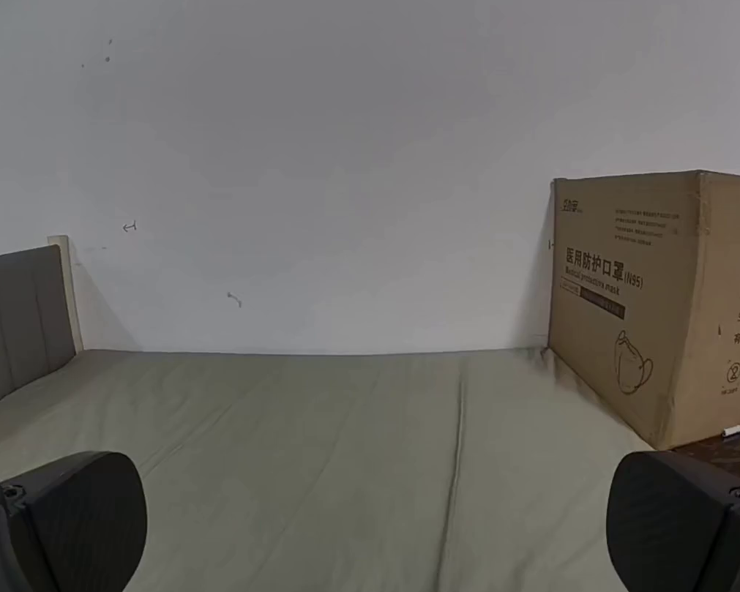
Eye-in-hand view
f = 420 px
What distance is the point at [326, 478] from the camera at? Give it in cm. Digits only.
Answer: 62.2
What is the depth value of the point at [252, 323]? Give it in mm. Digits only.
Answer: 1175
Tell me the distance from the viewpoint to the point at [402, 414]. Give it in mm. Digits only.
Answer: 830
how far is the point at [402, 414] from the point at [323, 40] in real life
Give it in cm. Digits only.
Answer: 97.2
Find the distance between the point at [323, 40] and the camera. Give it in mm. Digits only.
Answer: 992
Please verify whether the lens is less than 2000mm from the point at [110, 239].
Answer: yes
